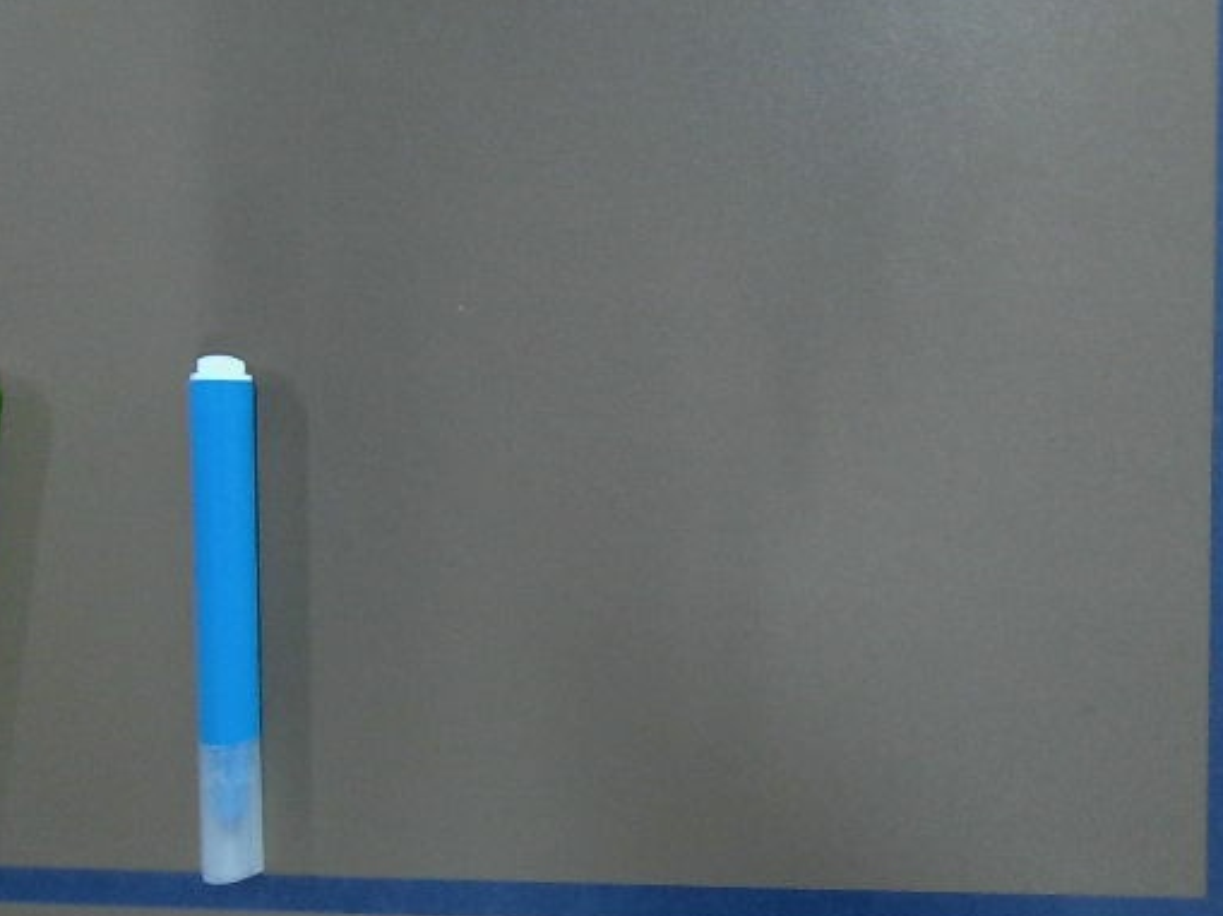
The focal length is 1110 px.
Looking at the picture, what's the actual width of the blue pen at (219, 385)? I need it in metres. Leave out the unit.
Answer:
0.015
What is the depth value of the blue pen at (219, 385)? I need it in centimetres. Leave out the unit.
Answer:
27.9
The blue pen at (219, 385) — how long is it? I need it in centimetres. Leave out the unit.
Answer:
13.4
